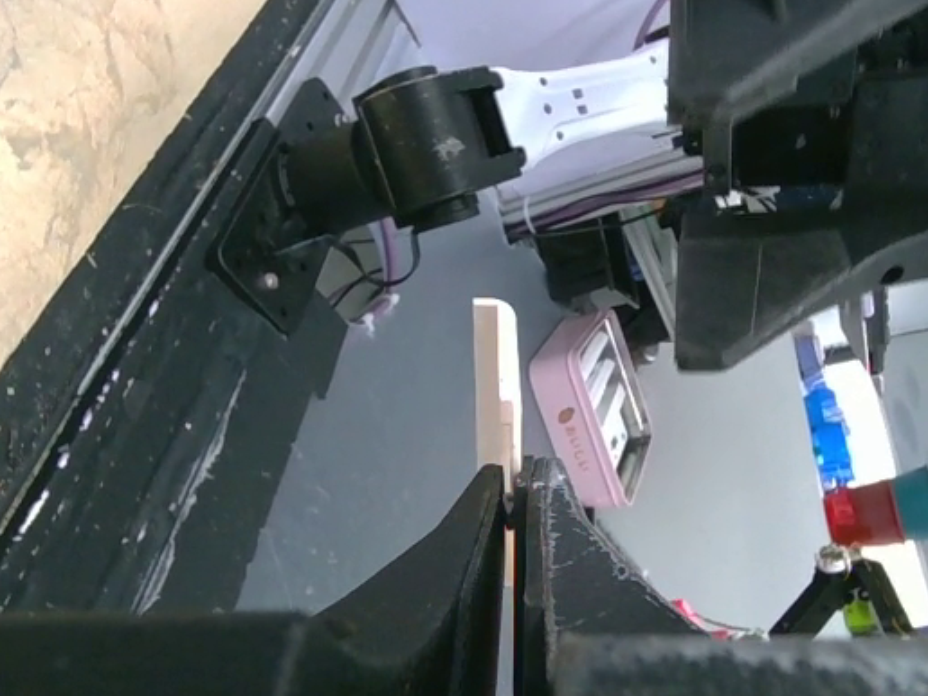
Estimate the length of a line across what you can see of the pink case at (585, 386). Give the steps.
Real span ≈ 21.5 cm
Opposite edges: (564, 322), (625, 505)
Apparent span = √((625 − 564)² + (505 − 322)²) = 193 px
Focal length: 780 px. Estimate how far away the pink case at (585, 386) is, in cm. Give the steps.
Distance = focal length × real span / apparent span = 780 × 21.5 / 193 = 86.9 cm
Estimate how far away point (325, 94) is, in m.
0.562
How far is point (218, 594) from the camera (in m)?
0.372
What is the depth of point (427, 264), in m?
0.655
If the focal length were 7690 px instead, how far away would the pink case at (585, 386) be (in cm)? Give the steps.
Distance = focal length × real span / apparent span = 7690 × 21.5 / 193 = 856.7 cm
